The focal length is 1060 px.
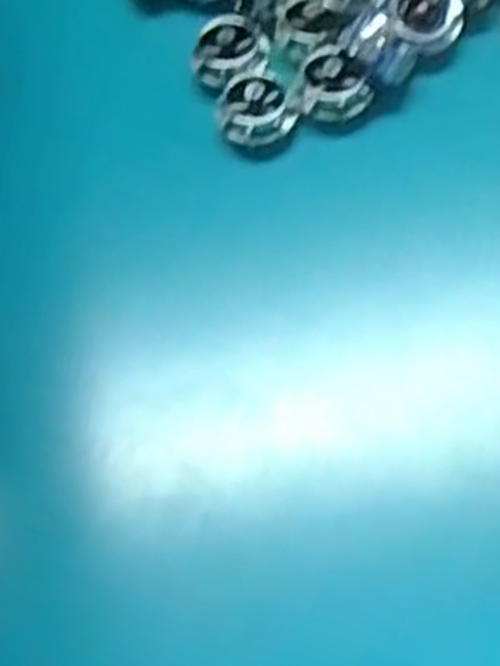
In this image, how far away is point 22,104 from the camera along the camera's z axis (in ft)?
1.313

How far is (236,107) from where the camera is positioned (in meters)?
0.337

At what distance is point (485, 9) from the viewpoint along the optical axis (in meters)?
0.352

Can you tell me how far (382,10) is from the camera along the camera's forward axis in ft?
1.103

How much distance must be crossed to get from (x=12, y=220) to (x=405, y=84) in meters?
0.153

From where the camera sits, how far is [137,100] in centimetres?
45.4

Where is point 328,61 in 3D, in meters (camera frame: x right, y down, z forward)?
(0.025, -0.087, 0.334)

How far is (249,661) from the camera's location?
0.380 metres

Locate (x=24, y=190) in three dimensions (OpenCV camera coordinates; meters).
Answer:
(-0.083, -0.053, 0.399)

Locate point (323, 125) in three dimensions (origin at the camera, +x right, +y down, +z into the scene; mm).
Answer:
(24, -68, 342)

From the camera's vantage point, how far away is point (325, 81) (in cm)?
33.6

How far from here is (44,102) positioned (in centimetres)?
41.1

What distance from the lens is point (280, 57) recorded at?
13.95 inches
